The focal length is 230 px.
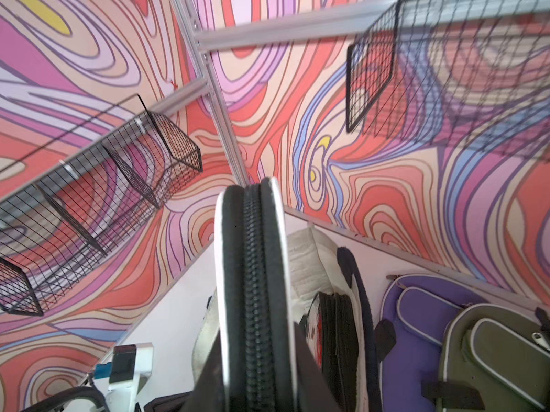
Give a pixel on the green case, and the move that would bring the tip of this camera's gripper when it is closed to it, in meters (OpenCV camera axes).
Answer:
[508, 360], offset (0.358, 0.167, 0.287)

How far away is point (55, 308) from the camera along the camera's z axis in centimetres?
46.1

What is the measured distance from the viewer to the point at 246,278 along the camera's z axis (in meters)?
0.069

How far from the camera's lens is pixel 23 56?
33.3cm

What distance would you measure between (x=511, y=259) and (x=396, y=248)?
0.193 metres

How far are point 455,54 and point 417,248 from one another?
377mm

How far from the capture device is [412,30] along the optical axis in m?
0.345

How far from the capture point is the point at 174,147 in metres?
0.571

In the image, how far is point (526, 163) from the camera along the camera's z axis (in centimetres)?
36.6

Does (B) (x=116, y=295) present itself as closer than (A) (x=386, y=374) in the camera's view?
No

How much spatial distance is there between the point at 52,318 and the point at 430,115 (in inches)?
32.28

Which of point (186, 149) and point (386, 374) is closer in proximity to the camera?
point (386, 374)

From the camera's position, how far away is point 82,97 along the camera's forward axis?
1.326 ft

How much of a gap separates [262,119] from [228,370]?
0.603 m

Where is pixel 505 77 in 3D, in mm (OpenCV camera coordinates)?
(296, -155, 325)

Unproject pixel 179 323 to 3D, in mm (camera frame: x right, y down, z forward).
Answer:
(-235, 268, 548)

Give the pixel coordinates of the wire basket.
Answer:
(472, 89)

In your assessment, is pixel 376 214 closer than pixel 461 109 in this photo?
No

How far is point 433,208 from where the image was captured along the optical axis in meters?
0.488
